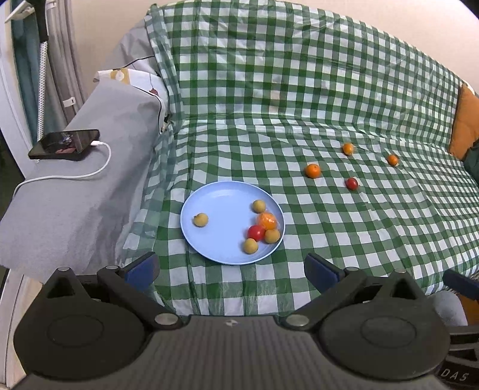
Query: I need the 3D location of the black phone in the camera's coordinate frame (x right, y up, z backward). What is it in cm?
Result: (-31.9, 10.0, -30.6)
